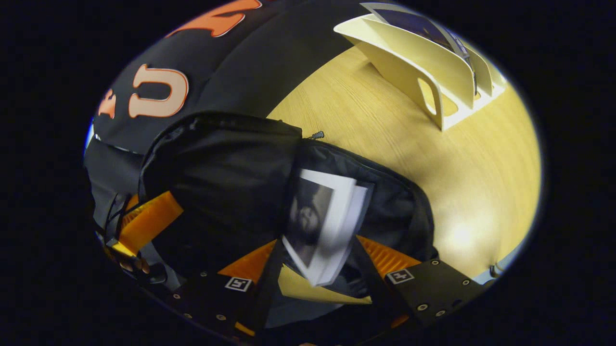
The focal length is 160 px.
Operator: Tell which is farther away: pixel 241,100 or pixel 434,142.
Robot: pixel 241,100
Operator: Let me know the depth of pixel 423,179. (in cm) A rough figure will do.
Robot: 19
Operator: Along the viewing direction, how far away is pixel 198,88, in cm? A rough figure will do.
Robot: 35
